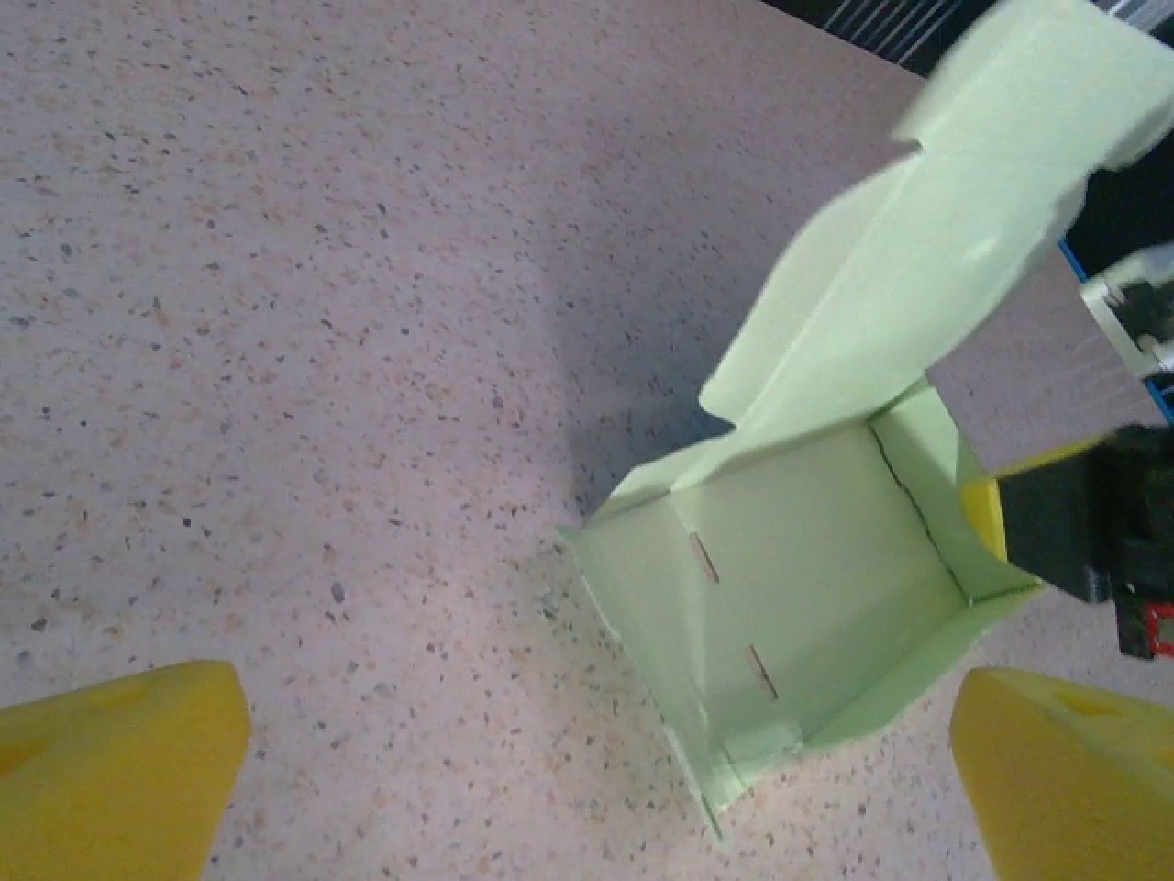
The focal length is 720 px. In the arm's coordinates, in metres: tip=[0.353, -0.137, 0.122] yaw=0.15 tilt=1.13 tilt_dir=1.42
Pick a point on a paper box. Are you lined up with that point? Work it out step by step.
Paper box: at (789, 573)
Going straight down, the gripper lands at: (358, 787)
Gap right in the picture ≈ 0.156 m
Gap up in the picture ≈ 0.087 m
Picture right, in the arm's axes = (cos(yaw), sin(yaw)) = (cos(0.15), sin(0.15)) = (0.989, 0.149)
Picture up, in the arm's axes = (-sin(yaw), cos(yaw)) = (-0.149, 0.989)
Move = gap right × picture right + gap up × picture up = 0.156 × (0.989, 0.149) + 0.087 × (-0.149, 0.989) = (0.141, 0.109) m
Target = tip + move = (0.353, -0.137) + (0.141, 0.109) = (0.494, -0.028) m
Distance to move = √(0.141² + 0.109²) = 0.178 m
Lined up (within 0.02 m)? 0.178 ≥ 0.02, so no
